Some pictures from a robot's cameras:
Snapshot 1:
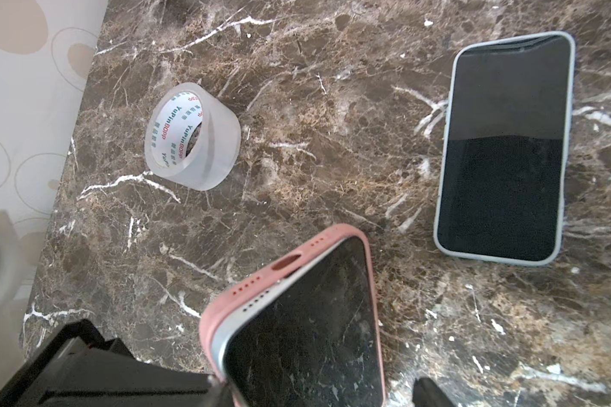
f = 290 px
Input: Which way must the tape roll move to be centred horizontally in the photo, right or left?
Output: right
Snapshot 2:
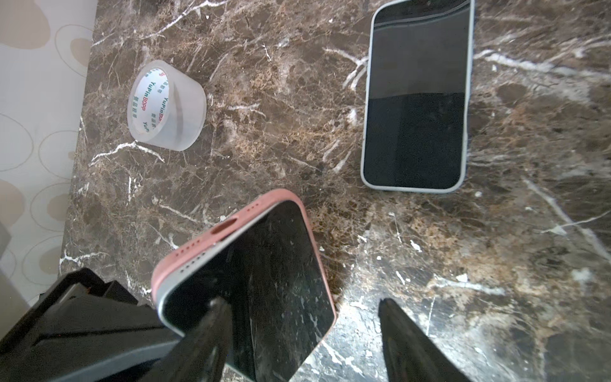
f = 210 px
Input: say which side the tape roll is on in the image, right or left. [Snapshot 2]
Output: left
